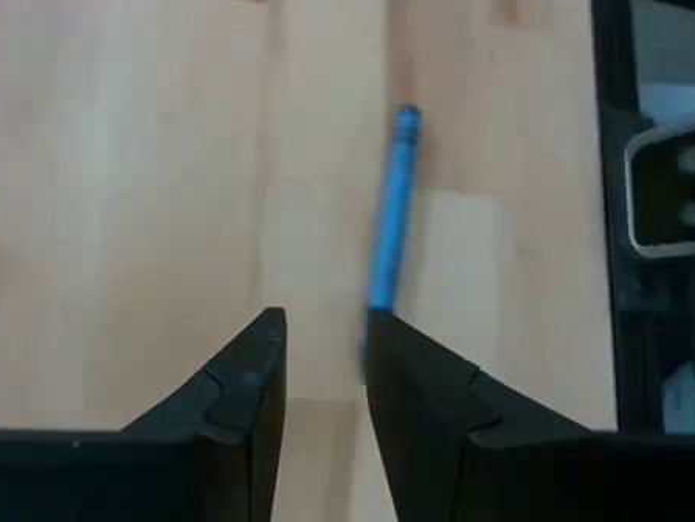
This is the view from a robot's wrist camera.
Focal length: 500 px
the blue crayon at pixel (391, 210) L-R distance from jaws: Right: 2.5 cm
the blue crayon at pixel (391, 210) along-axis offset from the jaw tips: 6.1 cm
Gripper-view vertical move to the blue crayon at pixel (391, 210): Up
